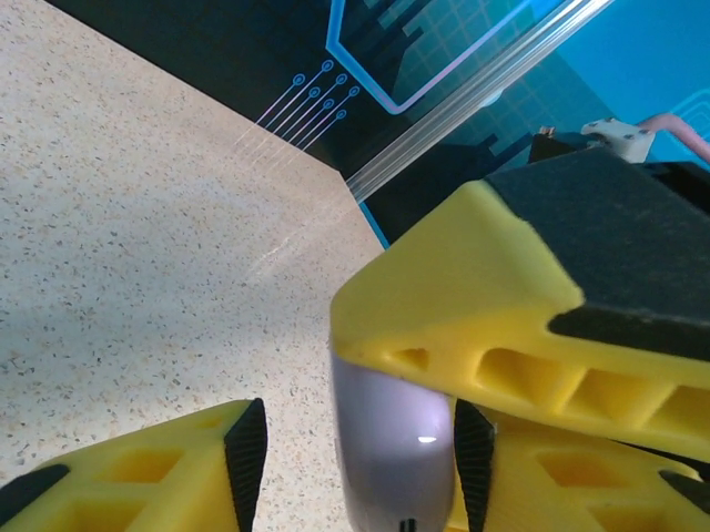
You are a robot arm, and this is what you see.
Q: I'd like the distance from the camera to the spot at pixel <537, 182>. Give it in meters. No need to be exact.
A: Roughly 0.08 m.
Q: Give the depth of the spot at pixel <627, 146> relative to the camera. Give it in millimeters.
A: The depth is 160 mm.
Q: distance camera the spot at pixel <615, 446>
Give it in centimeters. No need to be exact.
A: 7 cm or so.
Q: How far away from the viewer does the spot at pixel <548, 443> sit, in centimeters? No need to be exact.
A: That's 7 cm.
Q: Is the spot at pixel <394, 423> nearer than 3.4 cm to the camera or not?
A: No.
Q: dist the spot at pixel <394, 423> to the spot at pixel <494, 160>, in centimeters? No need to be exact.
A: Roughly 73 cm.
